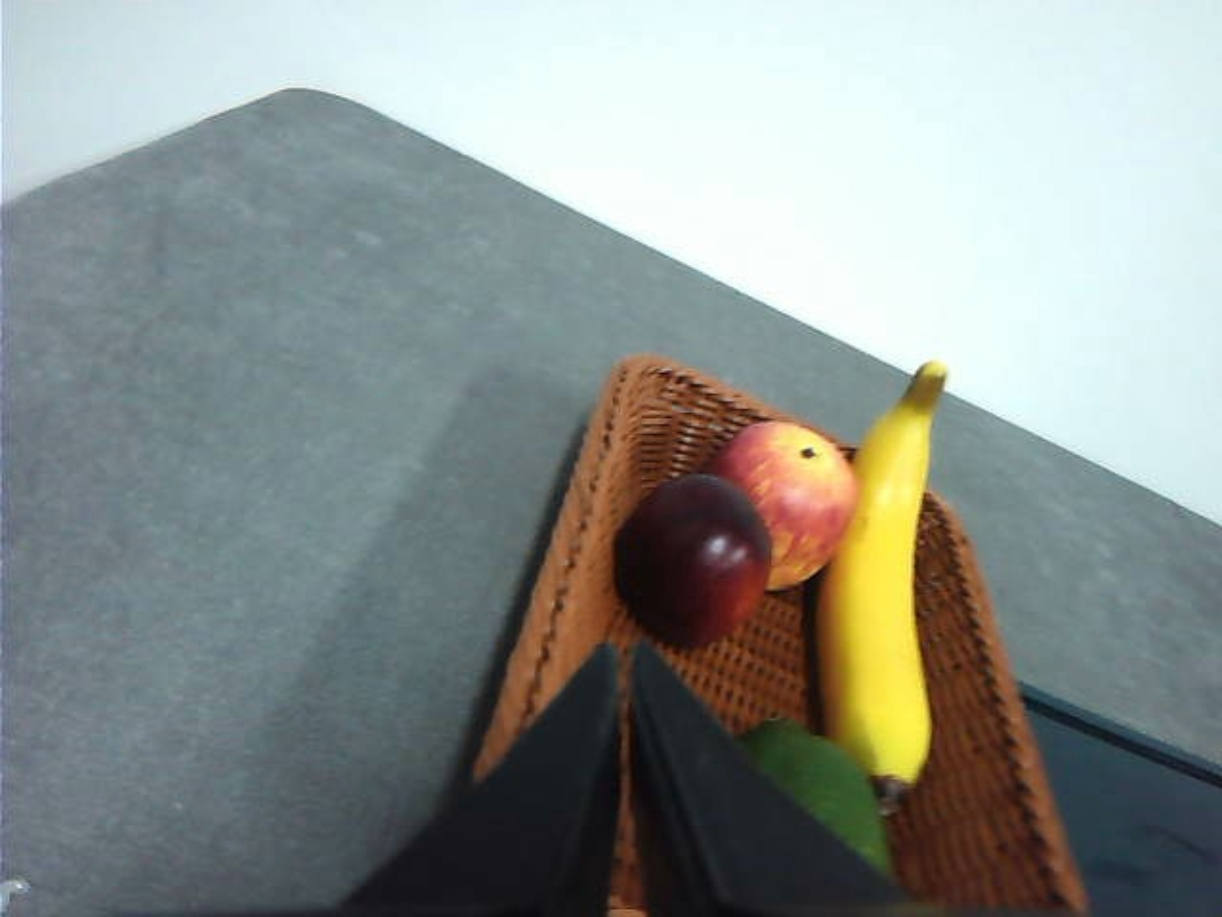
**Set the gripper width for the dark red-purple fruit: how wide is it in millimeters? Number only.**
65

